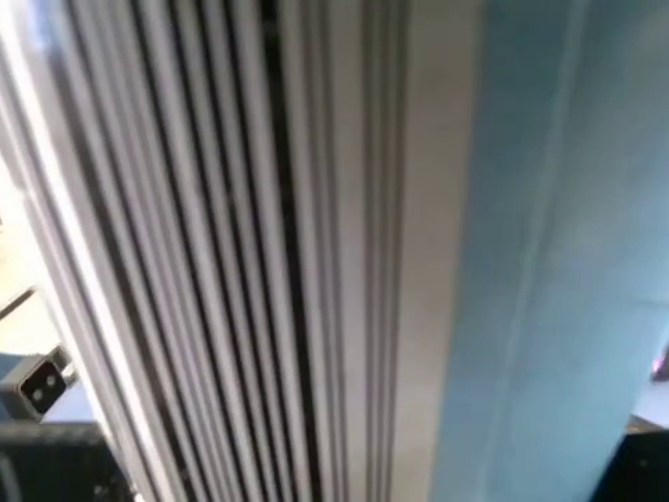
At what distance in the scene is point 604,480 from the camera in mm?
49

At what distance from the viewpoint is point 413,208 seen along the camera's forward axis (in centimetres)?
4.5

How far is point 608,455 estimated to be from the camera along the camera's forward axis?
4.8cm

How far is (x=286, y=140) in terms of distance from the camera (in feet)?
0.141

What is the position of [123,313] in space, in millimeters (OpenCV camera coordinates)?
(-23, 7, 48)

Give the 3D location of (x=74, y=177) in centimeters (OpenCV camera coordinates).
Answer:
(-2.6, -0.7, 4.3)

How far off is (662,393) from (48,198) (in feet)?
1.426

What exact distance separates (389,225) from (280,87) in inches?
0.67

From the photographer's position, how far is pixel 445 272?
47 millimetres

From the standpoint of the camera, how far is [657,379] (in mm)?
369

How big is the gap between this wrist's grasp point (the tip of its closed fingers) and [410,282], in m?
0.065

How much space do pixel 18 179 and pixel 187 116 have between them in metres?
0.019

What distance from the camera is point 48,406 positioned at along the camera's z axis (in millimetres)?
389

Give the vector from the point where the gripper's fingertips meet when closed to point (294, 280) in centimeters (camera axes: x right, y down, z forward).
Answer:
(-0.5, -1.6, -6.2)

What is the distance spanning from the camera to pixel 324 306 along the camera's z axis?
0.158ft

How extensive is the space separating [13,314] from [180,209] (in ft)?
8.426

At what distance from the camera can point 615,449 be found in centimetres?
4.8

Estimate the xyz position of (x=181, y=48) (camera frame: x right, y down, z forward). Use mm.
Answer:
(-14, -18, 39)
